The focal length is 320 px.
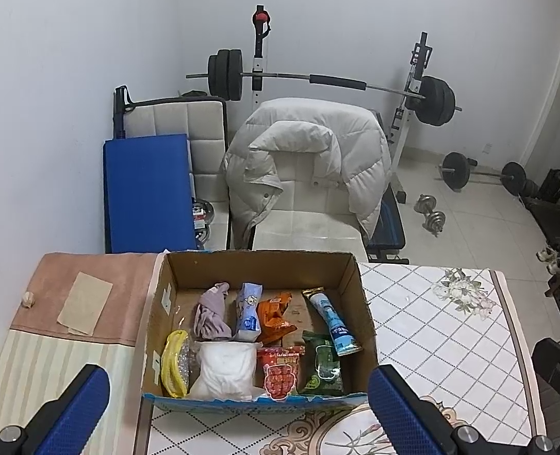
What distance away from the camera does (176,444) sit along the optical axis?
377 mm

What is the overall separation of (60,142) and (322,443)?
0.889 m

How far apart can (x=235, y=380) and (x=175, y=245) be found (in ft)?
2.133

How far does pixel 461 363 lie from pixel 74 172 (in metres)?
1.057

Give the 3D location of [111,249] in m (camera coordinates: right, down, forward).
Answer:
(-0.564, 0.061, 0.950)

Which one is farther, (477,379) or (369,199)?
(369,199)

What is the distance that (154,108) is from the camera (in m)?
0.991

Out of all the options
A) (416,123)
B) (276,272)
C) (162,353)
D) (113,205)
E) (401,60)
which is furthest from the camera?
(416,123)

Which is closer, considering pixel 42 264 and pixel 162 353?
pixel 162 353

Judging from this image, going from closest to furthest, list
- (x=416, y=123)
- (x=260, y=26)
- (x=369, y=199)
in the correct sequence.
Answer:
(x=369, y=199) → (x=260, y=26) → (x=416, y=123)

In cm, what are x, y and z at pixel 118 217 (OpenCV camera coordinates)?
(-52.2, -4.6, 93.7)

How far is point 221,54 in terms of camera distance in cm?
152.3

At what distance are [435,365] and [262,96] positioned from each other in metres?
1.908

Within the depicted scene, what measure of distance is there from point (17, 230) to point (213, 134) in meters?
0.718

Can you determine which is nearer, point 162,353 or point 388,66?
point 162,353

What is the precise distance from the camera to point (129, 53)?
1011 mm

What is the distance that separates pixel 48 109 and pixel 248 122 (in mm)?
612

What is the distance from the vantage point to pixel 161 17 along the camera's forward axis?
4.212 feet

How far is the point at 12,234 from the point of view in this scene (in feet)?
1.603

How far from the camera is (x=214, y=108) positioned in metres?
1.012

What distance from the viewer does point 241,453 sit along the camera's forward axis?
15.05 inches

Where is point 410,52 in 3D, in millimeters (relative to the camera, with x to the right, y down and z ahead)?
(935, -1230, 1816)

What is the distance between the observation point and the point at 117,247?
932 mm
